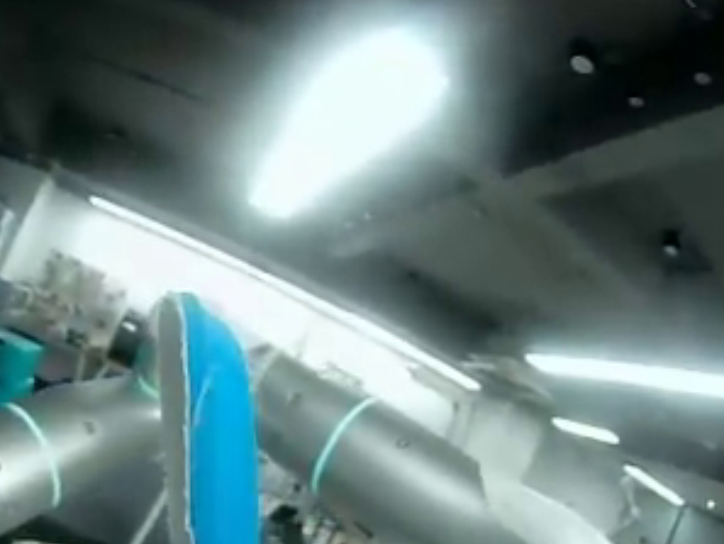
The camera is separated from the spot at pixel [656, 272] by 3.421 metres.
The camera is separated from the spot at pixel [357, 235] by 4.893 metres.
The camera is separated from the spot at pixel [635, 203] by 2.971 metres.
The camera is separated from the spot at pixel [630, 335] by 4.400 metres.
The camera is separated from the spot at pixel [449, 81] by 2.771 metres.
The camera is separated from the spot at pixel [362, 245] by 4.968 metres.
